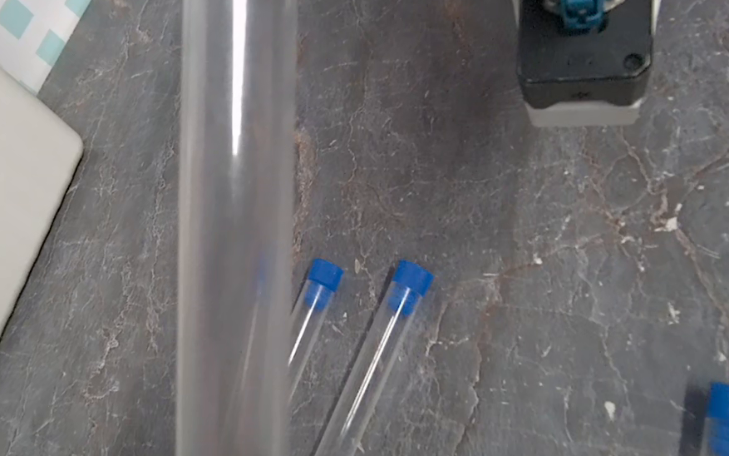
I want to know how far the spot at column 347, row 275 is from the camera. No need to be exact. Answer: 11 in
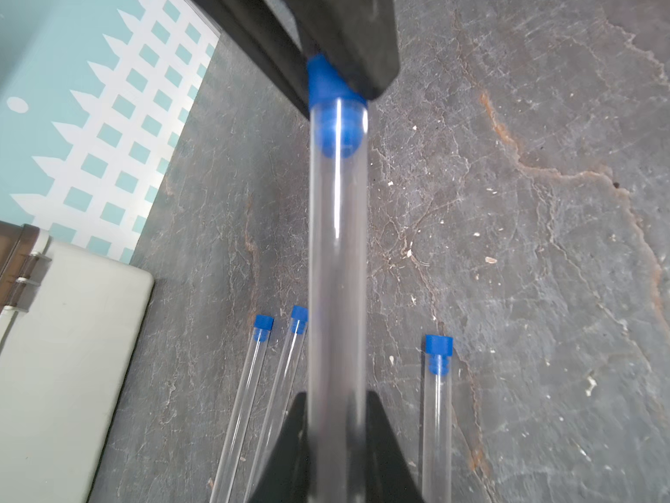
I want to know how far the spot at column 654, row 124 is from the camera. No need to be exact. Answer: 6 in
